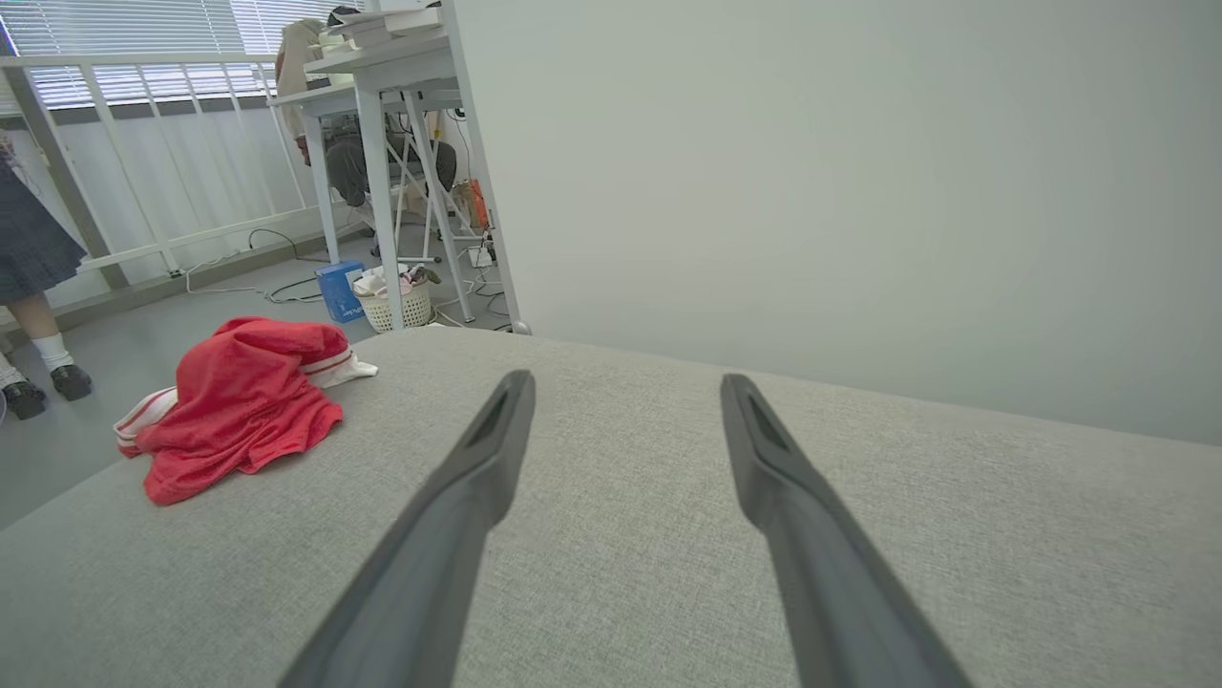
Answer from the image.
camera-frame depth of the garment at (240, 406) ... 36.5 centimeters.
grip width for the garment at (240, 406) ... 10.8 centimeters.
